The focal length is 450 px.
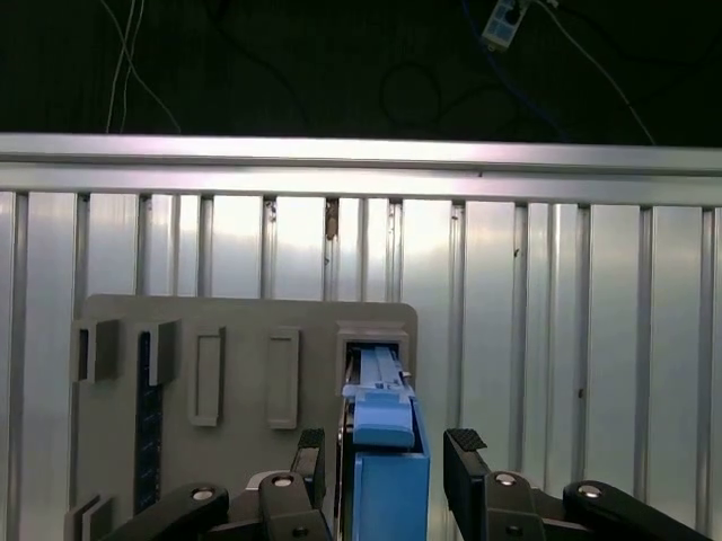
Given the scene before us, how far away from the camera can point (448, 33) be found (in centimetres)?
111.2

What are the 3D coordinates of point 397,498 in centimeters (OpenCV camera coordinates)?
(1.1, 6.2, 12.3)

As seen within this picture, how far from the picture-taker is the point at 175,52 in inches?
44.27

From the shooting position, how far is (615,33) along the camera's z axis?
111.1 centimetres

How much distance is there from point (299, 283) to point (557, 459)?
19.8 centimetres

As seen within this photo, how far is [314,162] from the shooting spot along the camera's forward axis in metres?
0.286

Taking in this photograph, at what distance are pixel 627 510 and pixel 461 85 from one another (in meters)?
1.156

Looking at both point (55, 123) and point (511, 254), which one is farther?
point (55, 123)

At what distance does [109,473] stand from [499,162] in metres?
0.313

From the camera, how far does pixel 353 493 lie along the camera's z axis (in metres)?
0.123

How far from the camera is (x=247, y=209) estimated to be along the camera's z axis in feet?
0.936

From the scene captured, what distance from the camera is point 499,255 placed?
0.931 feet

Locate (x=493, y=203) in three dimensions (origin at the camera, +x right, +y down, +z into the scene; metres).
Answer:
(0.086, -0.046, 0.284)

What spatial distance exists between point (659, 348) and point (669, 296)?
3.4 cm

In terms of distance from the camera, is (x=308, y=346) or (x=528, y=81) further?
(x=528, y=81)

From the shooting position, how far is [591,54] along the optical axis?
43.76 inches

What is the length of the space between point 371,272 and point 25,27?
1368 millimetres

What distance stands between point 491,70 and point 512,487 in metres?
1.187

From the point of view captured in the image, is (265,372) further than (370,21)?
No

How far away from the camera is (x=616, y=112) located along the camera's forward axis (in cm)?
111.2

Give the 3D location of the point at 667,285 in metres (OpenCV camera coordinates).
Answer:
(0.197, 0.007, 0.282)
